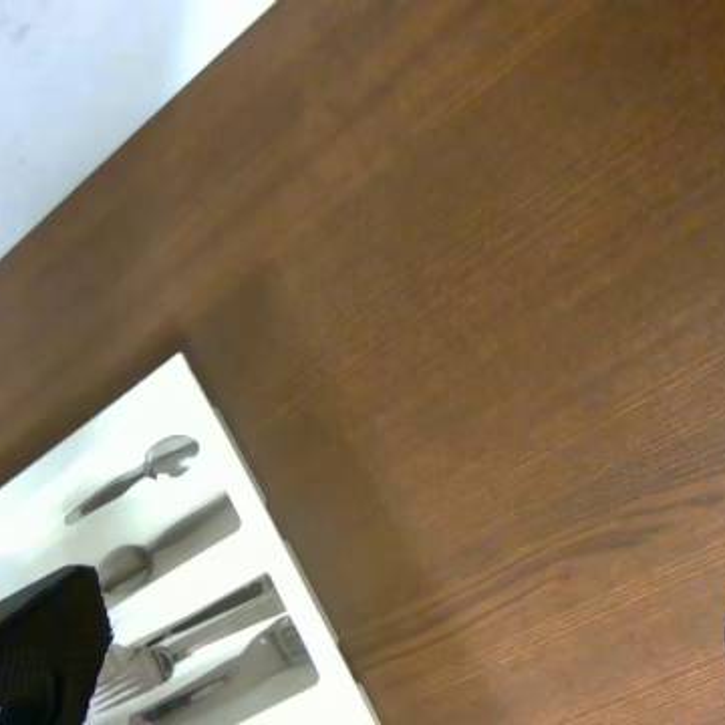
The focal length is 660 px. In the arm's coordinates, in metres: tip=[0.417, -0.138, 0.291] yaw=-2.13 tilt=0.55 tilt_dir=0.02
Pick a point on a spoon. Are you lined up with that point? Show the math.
Spoon: pixel (168, 460)
Where the gripper would land: (580, 435)
Error right in the picture ≈ -0.284 m
Error up in the picture ≈ -0.028 m
Picture right, in the arm's axes = (cos(yaw), sin(yaw)) = (cos(-2.13), sin(-2.13)) = (-0.531, -0.848)
Picture up, in the arm's axes = (-sin(yaw), cos(yaw)) = (0.848, -0.531)
Move = error right × picture right + error up × picture up = -0.284 × (-0.531, -0.848) + (-0.028) × (0.848, -0.531) = (0.127, 0.256) m
Target = tip + move = (0.417, -0.138) + (0.127, 0.256) = (0.544, 0.118) m
Length of the move = √(0.127² + 0.256²) = 0.286 m
Lined up (within 0.02 m)? 0.286 ≥ 0.02, so no
